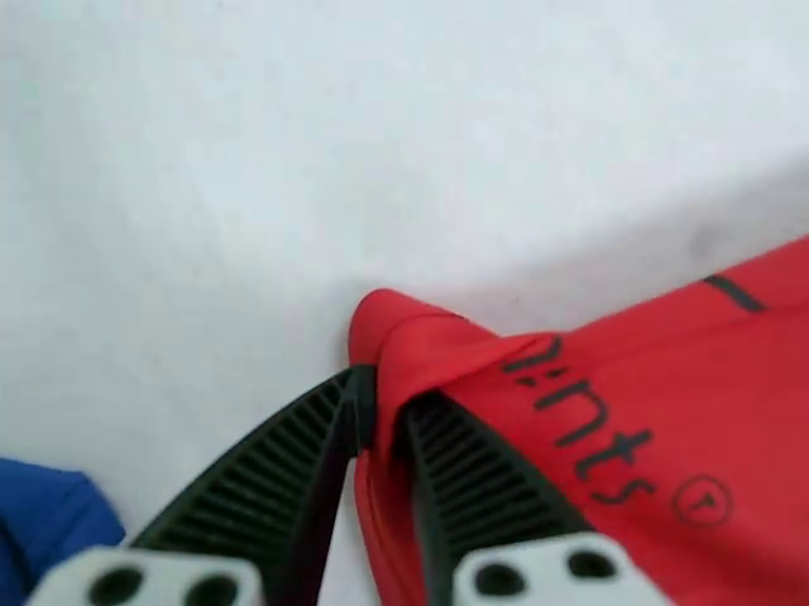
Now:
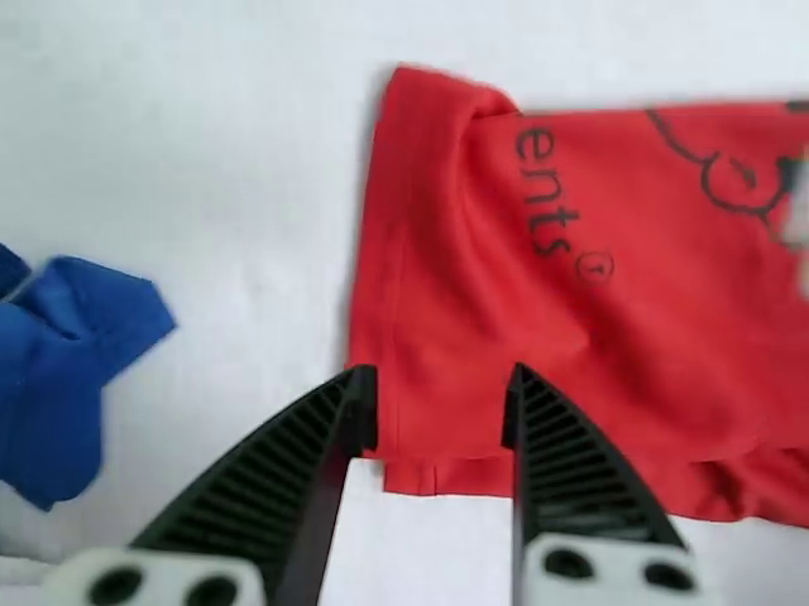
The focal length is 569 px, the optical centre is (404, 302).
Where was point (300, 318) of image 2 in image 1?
hidden
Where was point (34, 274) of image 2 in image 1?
out of view
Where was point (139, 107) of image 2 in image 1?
[47, 249]
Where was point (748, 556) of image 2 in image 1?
out of view
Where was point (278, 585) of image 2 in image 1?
on the gripper
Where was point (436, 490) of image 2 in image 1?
out of view
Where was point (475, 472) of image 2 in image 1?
out of view
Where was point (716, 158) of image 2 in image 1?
out of view
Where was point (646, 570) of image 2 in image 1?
on the gripper
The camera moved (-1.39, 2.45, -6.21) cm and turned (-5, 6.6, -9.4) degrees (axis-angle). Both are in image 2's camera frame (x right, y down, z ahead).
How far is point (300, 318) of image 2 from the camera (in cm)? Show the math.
Same point in image 1: hidden, so can't triangulate
Depth by eye: about 21.2 cm
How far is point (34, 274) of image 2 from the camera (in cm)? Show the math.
Same point in image 1: out of view, so can't triangulate
Depth by eye: about 21.0 cm
